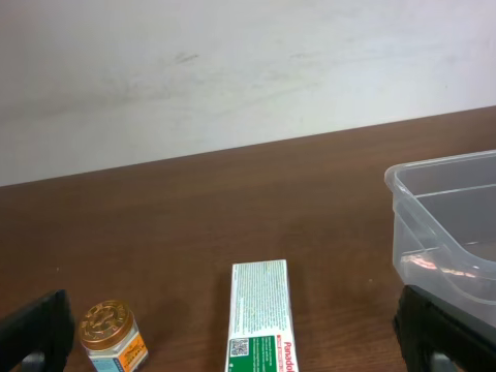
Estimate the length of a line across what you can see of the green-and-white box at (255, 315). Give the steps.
Real span: about 4.8 cm
Edge pixels: (230, 315), (290, 315)
Span in pixels = 290 - 230 = 60 px
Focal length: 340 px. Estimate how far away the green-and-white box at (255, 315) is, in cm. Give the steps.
Distance from the camera = focal length * real span / span in pixels = 340 * 4.8 / 60 = 27.2 cm
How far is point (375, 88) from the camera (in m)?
0.59
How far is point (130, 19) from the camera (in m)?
0.52
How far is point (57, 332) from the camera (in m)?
0.09
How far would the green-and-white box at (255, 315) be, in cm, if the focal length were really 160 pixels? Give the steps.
Distance from the camera = focal length * real span / span in pixels = 160 * 4.8 / 60 = 12.8 cm
